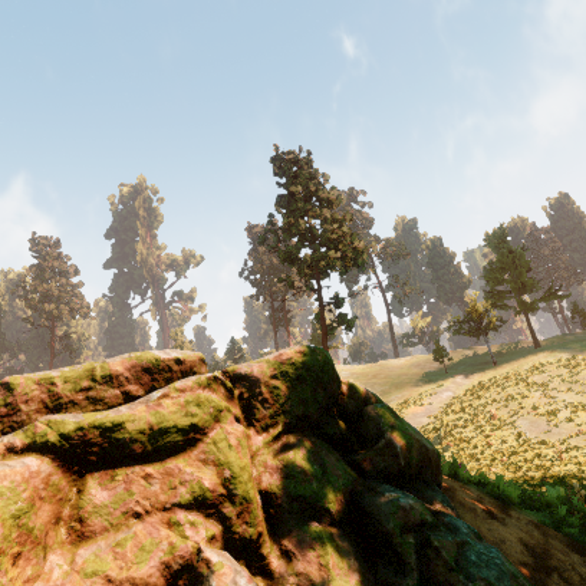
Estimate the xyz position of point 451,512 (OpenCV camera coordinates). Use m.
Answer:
(2.37, 3.25, 6.55)

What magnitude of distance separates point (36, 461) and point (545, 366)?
3594 centimetres

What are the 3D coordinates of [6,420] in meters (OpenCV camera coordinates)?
(-3.31, 1.50, 5.68)

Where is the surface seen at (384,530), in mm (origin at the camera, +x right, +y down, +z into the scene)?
(1174, 3004, 5648)

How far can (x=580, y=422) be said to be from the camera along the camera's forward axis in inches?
925

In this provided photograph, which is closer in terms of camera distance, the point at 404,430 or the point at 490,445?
the point at 404,430

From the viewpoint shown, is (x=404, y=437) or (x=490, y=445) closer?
(x=404, y=437)

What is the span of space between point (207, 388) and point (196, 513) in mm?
1420

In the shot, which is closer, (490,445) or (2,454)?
(2,454)

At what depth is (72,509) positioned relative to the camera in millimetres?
4902

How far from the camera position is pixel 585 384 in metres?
27.7

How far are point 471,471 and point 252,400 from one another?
18.1 meters

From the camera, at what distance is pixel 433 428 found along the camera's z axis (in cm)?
2999

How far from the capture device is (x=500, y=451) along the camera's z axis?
23.0 metres

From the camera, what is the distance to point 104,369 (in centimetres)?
613

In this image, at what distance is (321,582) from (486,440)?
2387cm

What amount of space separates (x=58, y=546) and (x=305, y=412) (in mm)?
3271

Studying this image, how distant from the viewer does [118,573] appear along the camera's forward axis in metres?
4.48

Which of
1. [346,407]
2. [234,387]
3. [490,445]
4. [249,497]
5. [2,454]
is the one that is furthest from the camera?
[490,445]

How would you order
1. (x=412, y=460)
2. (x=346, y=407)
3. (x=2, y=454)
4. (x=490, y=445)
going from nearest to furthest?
(x=2, y=454) → (x=412, y=460) → (x=346, y=407) → (x=490, y=445)

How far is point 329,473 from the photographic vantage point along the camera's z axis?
20.3 feet

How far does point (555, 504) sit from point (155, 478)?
9.62 meters

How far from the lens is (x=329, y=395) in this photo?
285 inches
